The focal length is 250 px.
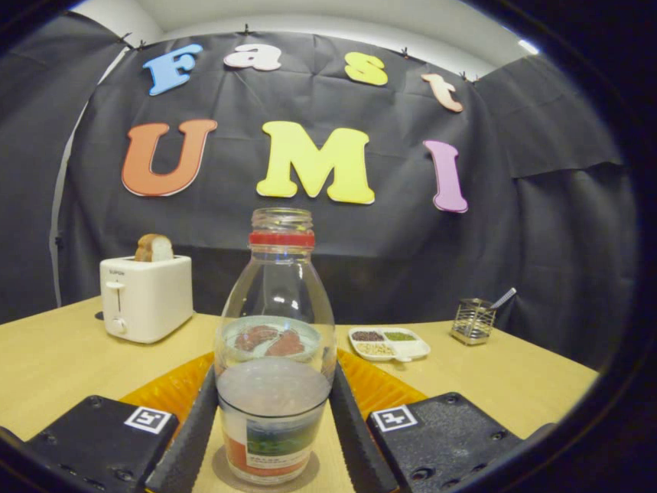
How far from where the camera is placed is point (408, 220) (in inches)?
28.31

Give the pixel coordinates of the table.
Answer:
[36, 363]

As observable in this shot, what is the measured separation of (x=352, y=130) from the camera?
2.366 ft

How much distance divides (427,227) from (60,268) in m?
1.235

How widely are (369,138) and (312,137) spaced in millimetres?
187

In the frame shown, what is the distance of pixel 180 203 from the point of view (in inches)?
22.92

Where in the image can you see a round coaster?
(308, 475)

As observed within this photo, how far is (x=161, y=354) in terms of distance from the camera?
0.303 m

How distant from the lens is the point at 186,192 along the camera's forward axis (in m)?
0.589

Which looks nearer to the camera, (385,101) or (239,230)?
(239,230)

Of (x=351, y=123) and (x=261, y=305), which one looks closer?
(x=261, y=305)

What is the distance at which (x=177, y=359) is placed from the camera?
0.977 feet

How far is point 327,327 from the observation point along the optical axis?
10.4 centimetres

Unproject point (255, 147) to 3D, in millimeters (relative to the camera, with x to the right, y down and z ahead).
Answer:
(-193, -330, 646)

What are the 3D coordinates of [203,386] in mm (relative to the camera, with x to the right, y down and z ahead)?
(-53, 73, 85)

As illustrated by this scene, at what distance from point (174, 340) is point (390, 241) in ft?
1.977

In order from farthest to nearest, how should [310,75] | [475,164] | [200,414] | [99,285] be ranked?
[475,164]
[310,75]
[99,285]
[200,414]

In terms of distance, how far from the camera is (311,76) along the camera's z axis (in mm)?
715

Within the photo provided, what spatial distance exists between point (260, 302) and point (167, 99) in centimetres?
94.5
